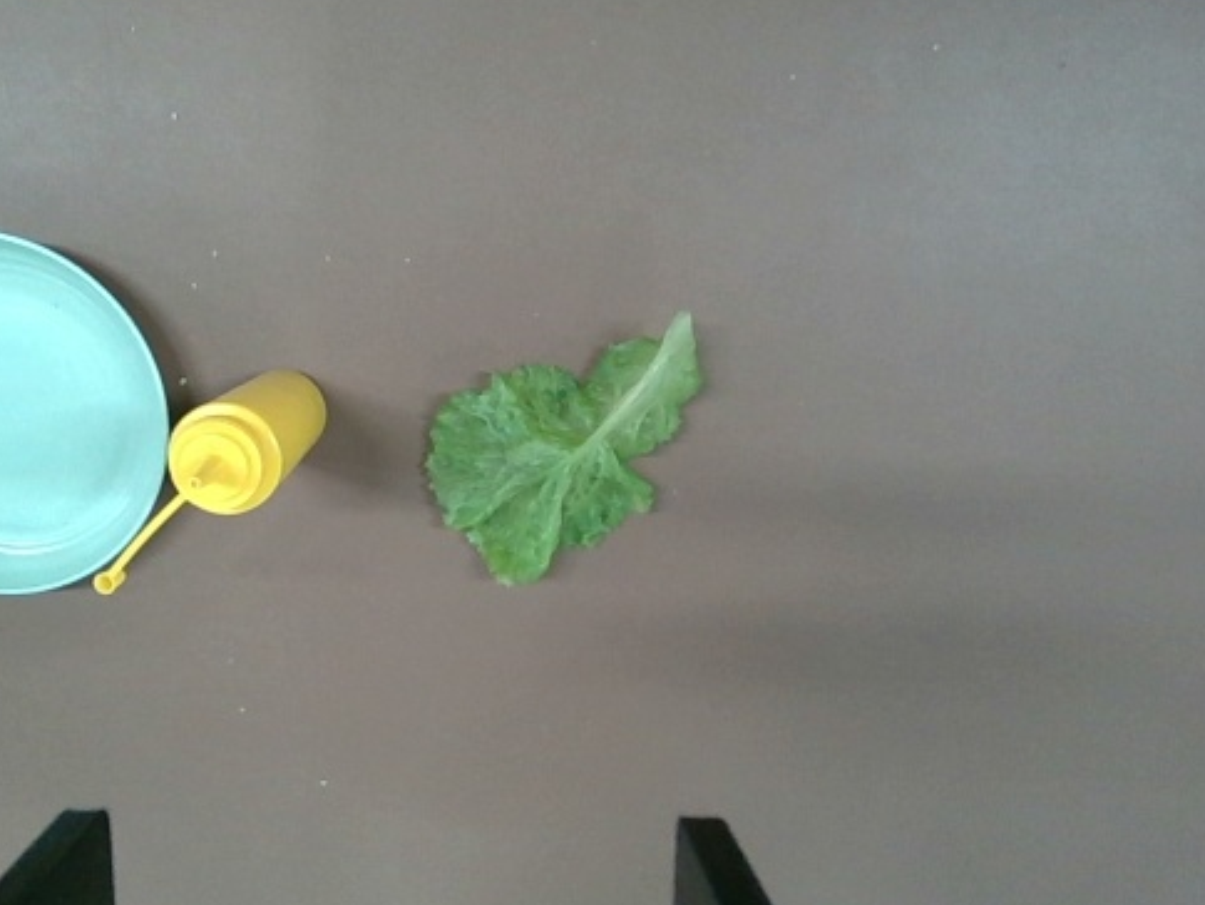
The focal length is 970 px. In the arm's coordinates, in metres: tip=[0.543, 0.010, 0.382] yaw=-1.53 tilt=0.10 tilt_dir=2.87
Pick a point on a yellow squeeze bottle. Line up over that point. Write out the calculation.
Yellow squeeze bottle: pixel (237, 446)
Spot straight below the gripper: (459, 456)
Offset right in the image ≈ -0.085 m
Offset up in the image ≈ 0.030 m
Image right, in the arm's axes = (cos(yaw), sin(yaw)) = (cos(-1.53), sin(-1.53)) = (0.041, -0.999)
Image up, in the arm's axes = (-sin(yaw), cos(yaw)) = (0.999, 0.041)
Move = offset right * image right + offset up * image up = -0.085 * (0.041, -0.999) + 0.030 * (0.999, 0.041) = (0.026, 0.086) m
Target = tip + move = (0.543, 0.010) + (0.026, 0.086) = (0.569, 0.096) m
Distance to move = sqrt(0.026^2 + 0.086^2) = 0.090 m
Lined up to begin with (within 0.02 m)? 0.090 >= 0.02, so no
